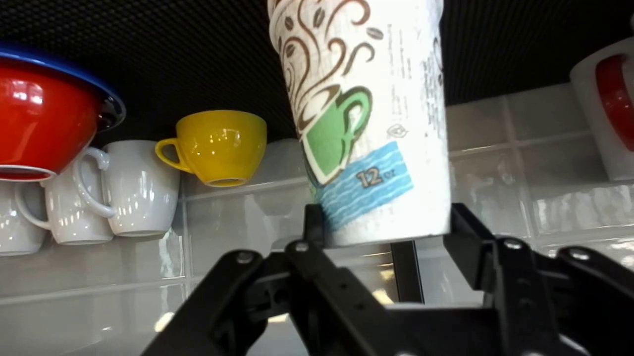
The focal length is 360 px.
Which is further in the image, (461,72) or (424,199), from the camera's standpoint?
(461,72)

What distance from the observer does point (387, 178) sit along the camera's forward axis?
14.2 cm

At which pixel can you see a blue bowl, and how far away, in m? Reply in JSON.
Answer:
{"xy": [54, 62], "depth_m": 0.205}

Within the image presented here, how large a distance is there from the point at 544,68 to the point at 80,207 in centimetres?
50.8

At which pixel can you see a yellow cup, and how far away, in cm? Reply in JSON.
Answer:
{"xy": [223, 146], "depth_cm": 35.0}

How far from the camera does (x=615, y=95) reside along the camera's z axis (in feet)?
0.93

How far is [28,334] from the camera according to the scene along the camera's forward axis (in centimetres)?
50.7

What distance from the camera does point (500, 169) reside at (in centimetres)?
38.7

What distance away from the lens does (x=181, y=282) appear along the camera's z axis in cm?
46.0

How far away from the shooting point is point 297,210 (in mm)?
433

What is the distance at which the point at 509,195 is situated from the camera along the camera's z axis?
1.251 feet

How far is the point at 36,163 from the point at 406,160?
22.7 cm

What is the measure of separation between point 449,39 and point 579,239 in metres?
0.25

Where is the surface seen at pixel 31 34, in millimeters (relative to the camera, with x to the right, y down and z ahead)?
(-164, -83, 207)

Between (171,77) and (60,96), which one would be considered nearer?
(60,96)

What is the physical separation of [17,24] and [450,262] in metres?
0.39

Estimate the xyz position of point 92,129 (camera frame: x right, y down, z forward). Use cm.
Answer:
(-16.0, -3.6, 25.7)

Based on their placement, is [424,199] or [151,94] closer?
[424,199]

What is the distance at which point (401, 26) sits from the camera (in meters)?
0.14

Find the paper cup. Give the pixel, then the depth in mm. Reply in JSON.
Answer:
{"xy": [371, 124], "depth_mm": 141}
